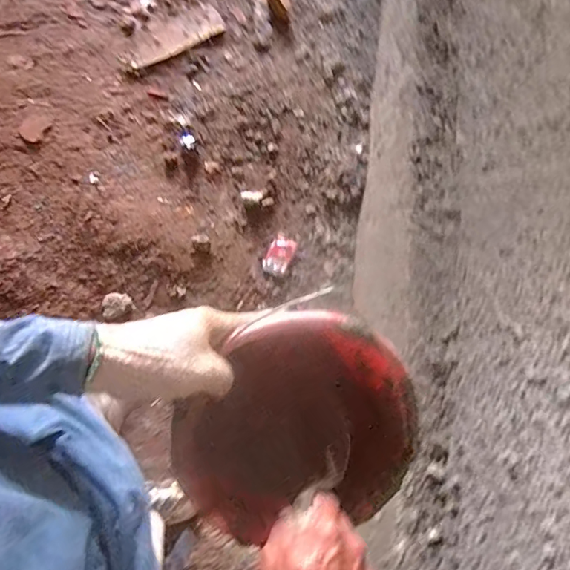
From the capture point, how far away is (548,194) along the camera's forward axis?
852mm

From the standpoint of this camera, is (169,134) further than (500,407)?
Yes

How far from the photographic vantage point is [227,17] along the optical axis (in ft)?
5.055

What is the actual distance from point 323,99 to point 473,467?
1101 millimetres

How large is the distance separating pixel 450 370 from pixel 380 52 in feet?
3.225

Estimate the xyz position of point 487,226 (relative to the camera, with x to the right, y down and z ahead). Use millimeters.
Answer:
(407, -120, 1032)

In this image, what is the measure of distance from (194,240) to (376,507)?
3.298 ft

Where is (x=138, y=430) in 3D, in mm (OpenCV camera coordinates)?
(-404, 396, 1318)

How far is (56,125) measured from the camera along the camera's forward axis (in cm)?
137.0

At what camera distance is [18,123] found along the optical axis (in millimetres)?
1358

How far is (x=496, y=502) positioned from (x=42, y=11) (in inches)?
70.78

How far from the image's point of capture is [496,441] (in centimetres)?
91.0

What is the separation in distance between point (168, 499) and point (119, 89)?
1192 mm

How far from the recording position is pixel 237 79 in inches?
59.71

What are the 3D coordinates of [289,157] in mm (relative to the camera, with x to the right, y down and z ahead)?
(9, -390, 1484)

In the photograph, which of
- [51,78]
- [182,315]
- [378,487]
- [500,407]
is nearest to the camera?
[182,315]

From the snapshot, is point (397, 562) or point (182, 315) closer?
point (182, 315)

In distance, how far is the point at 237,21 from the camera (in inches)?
60.73

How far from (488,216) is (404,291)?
236 millimetres

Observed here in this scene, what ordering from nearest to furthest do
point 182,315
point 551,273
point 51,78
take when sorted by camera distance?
point 182,315 → point 551,273 → point 51,78

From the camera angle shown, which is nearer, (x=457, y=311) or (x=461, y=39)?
(x=457, y=311)

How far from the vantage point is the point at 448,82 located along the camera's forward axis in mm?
1261

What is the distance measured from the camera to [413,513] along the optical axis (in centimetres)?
101.1
